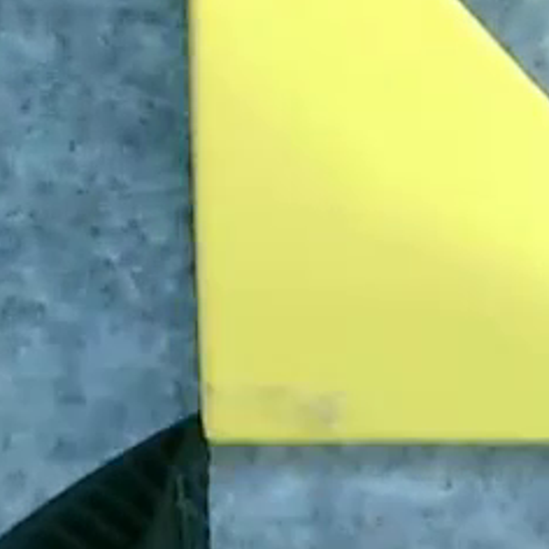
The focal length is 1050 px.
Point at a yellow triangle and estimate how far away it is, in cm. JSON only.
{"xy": [429, 266], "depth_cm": 10.4}
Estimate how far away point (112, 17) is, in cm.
10.4
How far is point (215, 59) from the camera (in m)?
0.10
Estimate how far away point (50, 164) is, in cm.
10.9
